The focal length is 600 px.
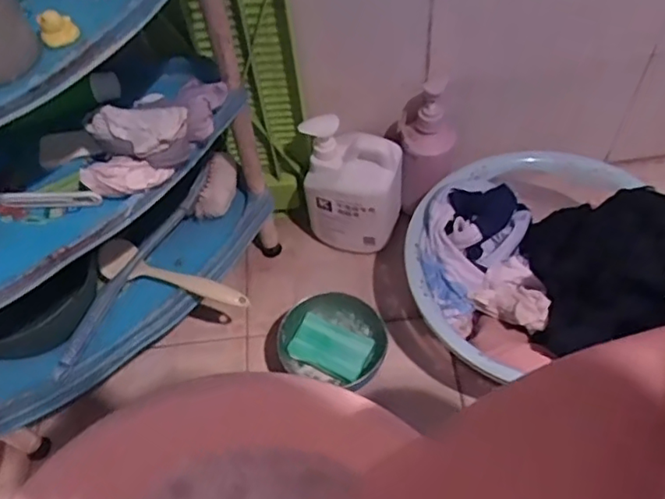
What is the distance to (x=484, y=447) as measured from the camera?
30.8 cm

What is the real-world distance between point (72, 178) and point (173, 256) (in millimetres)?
196

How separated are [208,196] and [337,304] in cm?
24.1

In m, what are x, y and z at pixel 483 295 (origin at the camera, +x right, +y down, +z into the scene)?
(0.203, 0.061, 0.804)

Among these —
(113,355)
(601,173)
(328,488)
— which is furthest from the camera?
(601,173)

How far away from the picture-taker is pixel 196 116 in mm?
658

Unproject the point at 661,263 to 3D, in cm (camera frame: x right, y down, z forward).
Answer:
(42.3, 1.9, 76.8)

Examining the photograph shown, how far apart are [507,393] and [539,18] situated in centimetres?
90.1

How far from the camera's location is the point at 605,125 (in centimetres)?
129.4

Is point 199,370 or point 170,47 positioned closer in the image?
point 170,47

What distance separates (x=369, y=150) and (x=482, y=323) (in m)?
0.289

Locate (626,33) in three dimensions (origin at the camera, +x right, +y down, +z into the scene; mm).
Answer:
(481, -353, 979)

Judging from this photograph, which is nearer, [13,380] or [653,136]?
[13,380]

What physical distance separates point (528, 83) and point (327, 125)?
1.916 feet

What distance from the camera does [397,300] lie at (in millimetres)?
917

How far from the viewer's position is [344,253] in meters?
0.990

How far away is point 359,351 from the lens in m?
0.833

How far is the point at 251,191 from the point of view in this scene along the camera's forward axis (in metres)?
0.869

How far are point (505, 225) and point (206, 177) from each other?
0.439 m

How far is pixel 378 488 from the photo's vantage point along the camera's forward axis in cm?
68.1

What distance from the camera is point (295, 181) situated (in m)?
0.986

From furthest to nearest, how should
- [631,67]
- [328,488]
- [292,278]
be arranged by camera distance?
[631,67] → [292,278] → [328,488]

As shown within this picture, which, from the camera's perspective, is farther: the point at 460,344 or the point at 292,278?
the point at 292,278
